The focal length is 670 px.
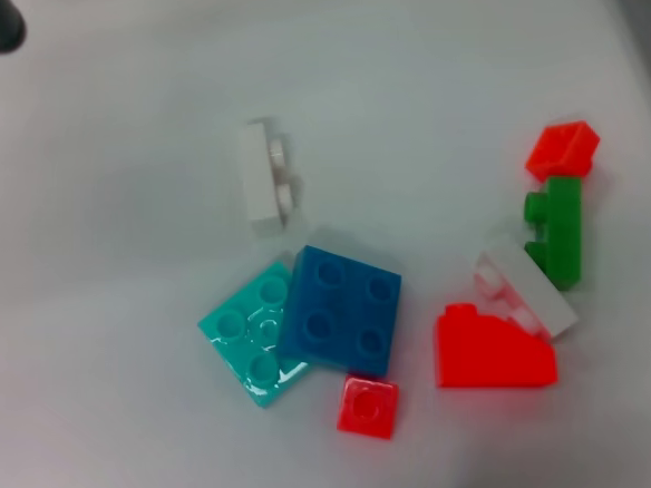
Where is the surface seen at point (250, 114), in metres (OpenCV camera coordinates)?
(-0.025, -0.044, 0.228)

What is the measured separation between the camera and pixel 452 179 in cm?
21.8

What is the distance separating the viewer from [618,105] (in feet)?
0.731

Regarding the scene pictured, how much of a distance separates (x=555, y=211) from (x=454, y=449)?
7.6cm

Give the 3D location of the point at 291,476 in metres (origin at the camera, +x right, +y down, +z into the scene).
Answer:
(-0.010, 0.067, 0.196)

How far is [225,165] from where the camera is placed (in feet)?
0.732

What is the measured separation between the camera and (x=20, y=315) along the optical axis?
0.213 meters

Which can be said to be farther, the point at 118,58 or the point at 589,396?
the point at 118,58

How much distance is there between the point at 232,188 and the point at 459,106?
8.0cm

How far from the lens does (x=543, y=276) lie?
195 millimetres

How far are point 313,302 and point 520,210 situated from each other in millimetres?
74

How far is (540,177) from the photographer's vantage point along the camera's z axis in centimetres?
21.3

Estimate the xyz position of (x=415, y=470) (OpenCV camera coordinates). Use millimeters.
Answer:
(26, 65, 195)

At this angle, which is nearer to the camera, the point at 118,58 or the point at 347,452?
the point at 347,452

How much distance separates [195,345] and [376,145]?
8.7cm

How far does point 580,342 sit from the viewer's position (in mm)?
203

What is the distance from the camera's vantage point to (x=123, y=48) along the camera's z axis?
0.780ft

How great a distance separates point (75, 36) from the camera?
0.240 metres

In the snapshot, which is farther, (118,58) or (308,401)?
(118,58)

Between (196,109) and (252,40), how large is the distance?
1.25 inches

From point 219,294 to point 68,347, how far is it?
0.159 ft
